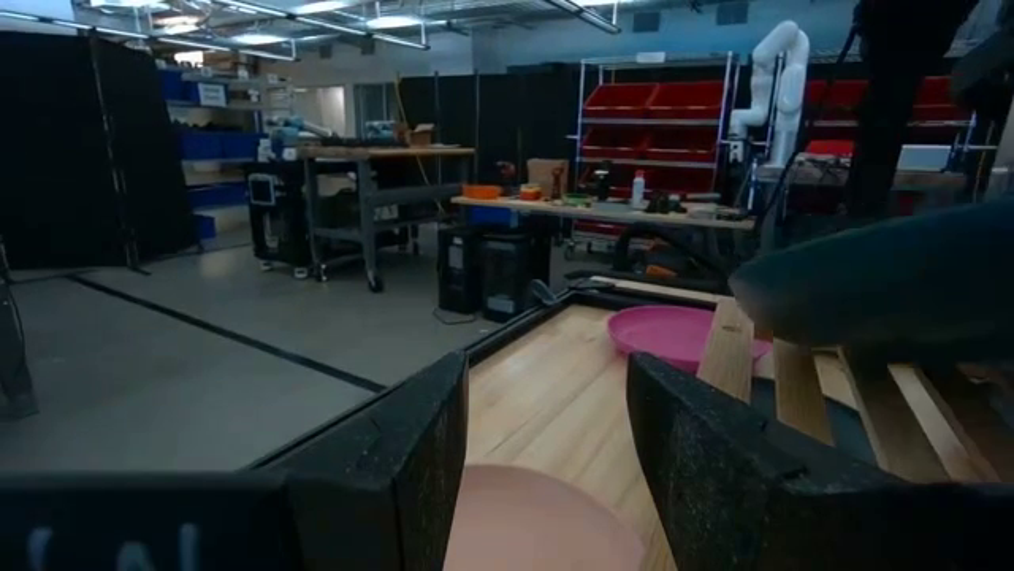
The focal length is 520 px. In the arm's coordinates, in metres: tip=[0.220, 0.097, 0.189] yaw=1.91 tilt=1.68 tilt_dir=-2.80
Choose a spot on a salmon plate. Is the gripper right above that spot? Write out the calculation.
Salmon plate: at (531, 516)
Going straight down, the gripper lands: below the picture
Gap right in the picture ≈ 0.013 m
Gap up in the picture ≈ 0.205 m
Picture right, in the arm's axes = (cos(yaw), sin(yaw)) = (cos(1.91), sin(1.91)) = (-0.333, 0.943)
Picture up, in the arm's axes = (-sin(yaw), cos(yaw)) = (-0.943, -0.333)
Move = gap right × picture right + gap up × picture up = 0.013 × (-0.333, 0.943) + 0.205 × (-0.943, -0.333) = (-0.198, -0.056) m
Target = tip + move = (0.220, 0.097) + (-0.198, -0.056) = (0.022, 0.041) m
Length of the move = √((-0.198)² + (-0.056)²) = 0.206 m
Lined up (within 0.02 m)? 0.206 ≥ 0.02, so no
